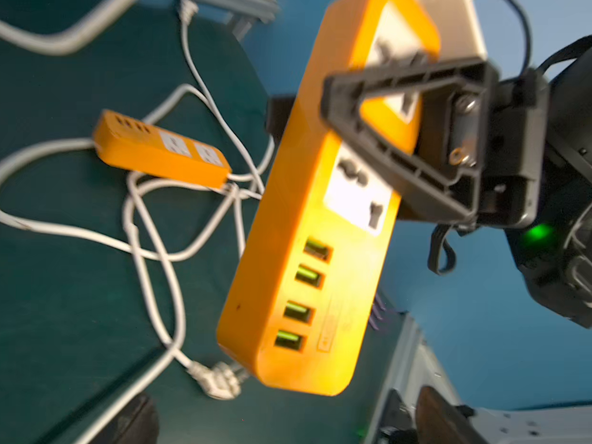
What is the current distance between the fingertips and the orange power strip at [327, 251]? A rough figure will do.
~47 mm

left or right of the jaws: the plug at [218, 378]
left

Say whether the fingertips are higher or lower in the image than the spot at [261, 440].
higher

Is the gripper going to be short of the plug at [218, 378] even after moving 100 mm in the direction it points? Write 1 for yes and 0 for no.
1

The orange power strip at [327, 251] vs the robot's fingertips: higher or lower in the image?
higher

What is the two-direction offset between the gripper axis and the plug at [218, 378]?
67 mm to the left / 202 mm down

